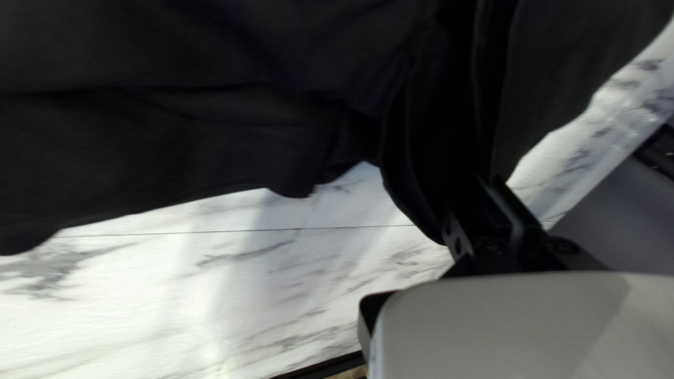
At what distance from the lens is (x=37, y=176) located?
116mm

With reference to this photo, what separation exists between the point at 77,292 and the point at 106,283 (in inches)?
0.58

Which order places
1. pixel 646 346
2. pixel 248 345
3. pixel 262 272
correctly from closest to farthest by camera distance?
1. pixel 646 346
2. pixel 262 272
3. pixel 248 345

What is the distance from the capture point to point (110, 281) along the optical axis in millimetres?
214

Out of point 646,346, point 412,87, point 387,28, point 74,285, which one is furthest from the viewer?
point 74,285

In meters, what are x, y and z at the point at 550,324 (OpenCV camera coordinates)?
(0.040, 0.024, 0.066)

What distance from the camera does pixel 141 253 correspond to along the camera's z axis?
210 mm

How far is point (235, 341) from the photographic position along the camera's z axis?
13.49 inches

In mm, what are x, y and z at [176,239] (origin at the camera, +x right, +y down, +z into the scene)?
(-89, 28, 215)

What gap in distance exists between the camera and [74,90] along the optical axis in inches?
4.45

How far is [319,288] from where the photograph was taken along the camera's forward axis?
1.133ft

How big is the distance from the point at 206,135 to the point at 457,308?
12.8 cm

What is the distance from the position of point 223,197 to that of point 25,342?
14.6 centimetres

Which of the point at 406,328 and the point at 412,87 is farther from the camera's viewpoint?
the point at 412,87

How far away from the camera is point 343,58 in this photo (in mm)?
137

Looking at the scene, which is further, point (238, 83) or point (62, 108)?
point (238, 83)

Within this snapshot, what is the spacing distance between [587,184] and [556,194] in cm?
6.9

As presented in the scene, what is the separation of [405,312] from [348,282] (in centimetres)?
30.1

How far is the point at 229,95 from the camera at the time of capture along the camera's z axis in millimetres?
145

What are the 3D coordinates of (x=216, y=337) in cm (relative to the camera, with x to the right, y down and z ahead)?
(-9.8, 12.7, 32.1)

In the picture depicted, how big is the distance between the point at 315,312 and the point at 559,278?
32.7cm

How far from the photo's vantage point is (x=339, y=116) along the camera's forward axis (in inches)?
6.96

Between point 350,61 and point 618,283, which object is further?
point 350,61
